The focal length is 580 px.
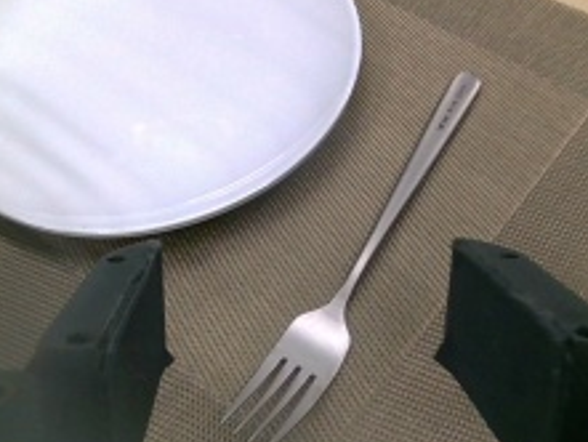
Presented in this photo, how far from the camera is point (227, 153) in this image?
0.248m

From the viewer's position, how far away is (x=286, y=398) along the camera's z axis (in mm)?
200

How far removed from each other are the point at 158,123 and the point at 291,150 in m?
0.068

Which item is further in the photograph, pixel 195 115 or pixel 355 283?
pixel 195 115

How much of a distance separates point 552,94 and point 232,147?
144mm

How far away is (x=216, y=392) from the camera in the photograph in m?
0.201

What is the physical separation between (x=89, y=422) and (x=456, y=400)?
6.15 inches

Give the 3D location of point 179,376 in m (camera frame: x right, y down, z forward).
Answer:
(-0.042, 0.056, 0.205)

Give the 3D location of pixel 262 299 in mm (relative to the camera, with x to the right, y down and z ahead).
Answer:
(-12, 30, 220)

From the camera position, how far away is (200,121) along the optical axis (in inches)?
10.18

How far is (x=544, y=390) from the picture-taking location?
7.7 cm

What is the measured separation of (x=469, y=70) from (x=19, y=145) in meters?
0.208

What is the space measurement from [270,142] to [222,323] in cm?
8.1

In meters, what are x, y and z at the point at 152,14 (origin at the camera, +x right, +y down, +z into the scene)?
(-0.072, -0.105, 0.295)

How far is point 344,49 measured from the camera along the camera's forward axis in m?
0.264

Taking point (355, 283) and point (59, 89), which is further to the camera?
point (59, 89)

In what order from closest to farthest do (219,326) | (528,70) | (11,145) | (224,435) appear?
(224,435) < (219,326) < (11,145) < (528,70)

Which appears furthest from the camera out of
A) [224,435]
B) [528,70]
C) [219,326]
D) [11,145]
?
[528,70]

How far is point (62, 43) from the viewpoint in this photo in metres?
0.287

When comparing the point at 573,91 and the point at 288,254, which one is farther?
the point at 573,91

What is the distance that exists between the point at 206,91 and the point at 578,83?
16.8cm

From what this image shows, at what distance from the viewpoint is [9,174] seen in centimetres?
24.2

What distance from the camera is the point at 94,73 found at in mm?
277
